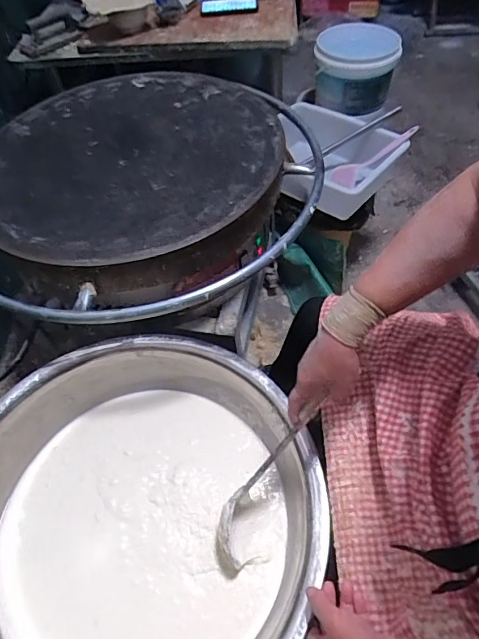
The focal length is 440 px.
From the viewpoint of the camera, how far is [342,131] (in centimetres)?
114.5

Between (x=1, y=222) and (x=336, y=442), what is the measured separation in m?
0.639

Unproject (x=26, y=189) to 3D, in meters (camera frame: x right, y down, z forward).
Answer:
(-0.381, -0.232, 0.784)

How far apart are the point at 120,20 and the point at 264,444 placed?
1099mm

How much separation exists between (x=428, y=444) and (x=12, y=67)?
56.56 inches

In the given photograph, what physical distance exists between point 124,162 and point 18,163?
8.26 inches

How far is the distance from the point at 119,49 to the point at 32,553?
118.9cm

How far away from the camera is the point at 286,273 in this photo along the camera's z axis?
47.28 inches

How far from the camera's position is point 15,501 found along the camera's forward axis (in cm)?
73.5

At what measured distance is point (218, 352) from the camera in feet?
2.445

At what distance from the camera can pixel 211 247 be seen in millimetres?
690

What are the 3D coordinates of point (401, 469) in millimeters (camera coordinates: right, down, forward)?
(197, 182, 533)

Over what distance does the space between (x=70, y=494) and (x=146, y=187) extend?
52.9 cm

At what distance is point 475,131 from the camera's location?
178.7cm

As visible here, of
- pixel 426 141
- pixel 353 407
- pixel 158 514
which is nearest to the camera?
pixel 353 407

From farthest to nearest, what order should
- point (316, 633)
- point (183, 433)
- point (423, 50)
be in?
point (423, 50), point (183, 433), point (316, 633)

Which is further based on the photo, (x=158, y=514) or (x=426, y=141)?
(x=426, y=141)

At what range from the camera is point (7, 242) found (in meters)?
0.699

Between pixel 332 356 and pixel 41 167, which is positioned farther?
pixel 41 167

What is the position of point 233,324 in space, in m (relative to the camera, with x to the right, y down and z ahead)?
(-0.011, 0.009, 0.843)

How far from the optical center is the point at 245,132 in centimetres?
81.6

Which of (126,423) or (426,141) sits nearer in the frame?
(126,423)

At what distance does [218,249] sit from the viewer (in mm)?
705
